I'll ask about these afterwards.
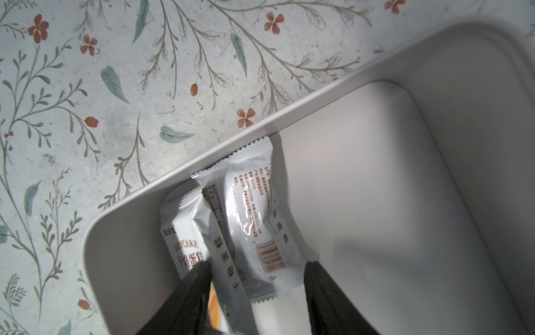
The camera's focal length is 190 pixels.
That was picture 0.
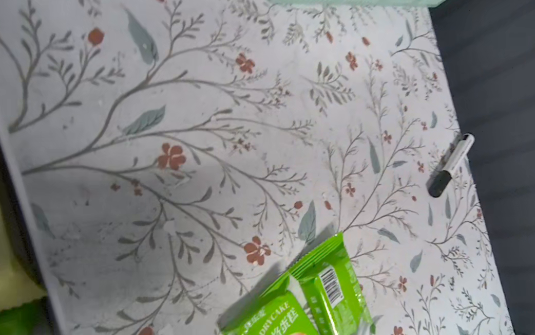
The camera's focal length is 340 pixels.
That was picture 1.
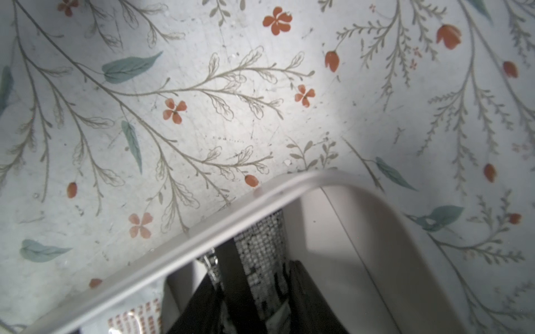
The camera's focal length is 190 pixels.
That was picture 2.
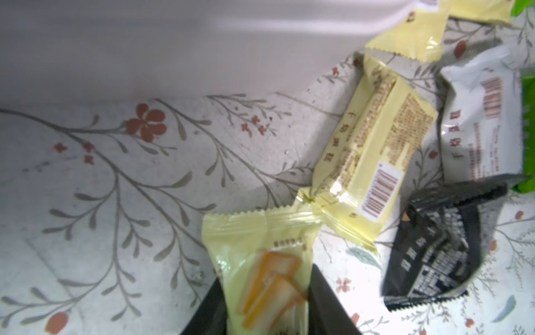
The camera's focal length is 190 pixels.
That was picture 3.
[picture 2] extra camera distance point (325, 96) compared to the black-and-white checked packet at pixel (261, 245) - 3.3 centimetres.
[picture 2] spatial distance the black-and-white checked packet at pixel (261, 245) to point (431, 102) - 12.9 centimetres.
